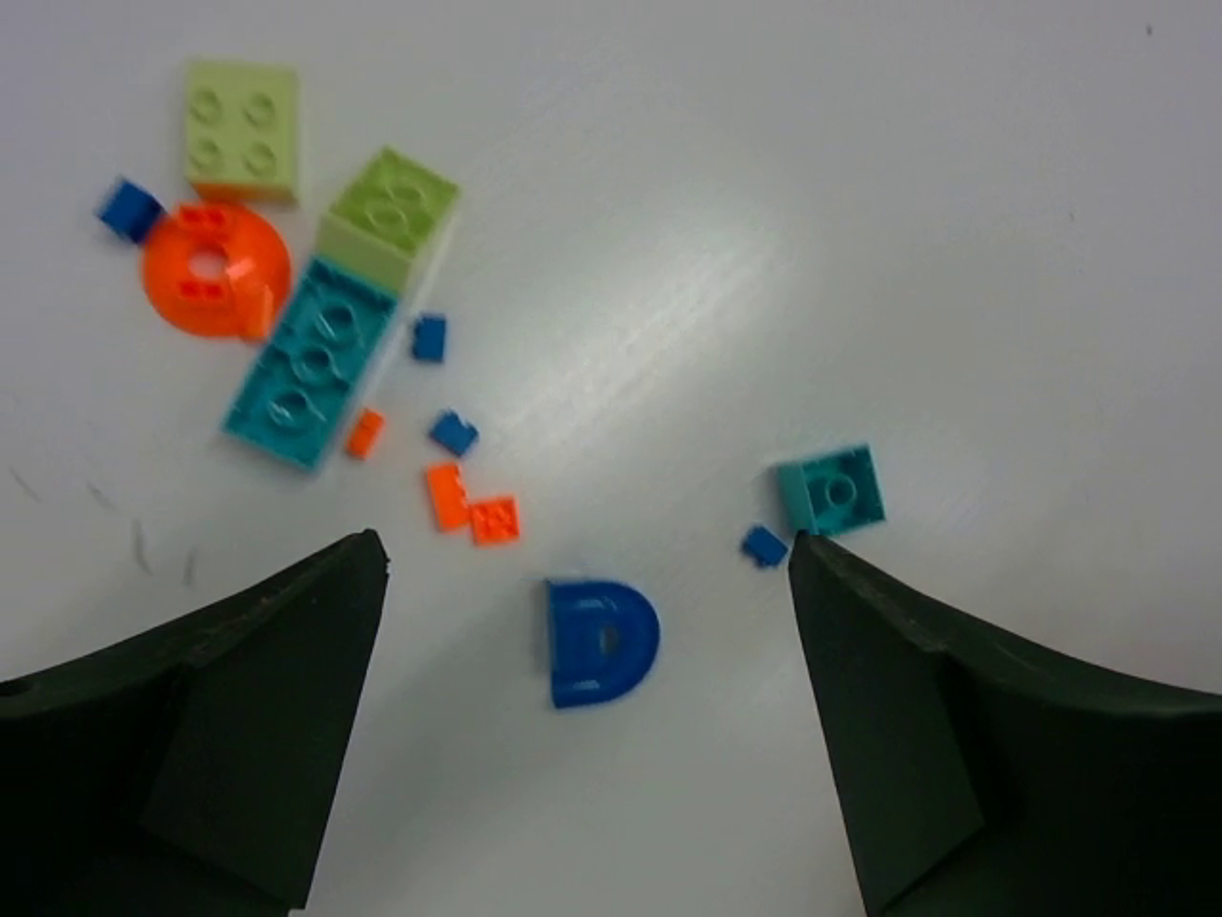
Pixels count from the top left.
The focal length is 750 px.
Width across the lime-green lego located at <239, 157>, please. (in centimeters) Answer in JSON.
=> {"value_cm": 3.4}
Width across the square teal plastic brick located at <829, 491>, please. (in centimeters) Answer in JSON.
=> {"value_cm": 3.7}
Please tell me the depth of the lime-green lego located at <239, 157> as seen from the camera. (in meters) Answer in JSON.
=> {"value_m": 0.242}
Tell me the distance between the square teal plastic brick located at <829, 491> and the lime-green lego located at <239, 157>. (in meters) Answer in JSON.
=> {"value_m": 0.242}
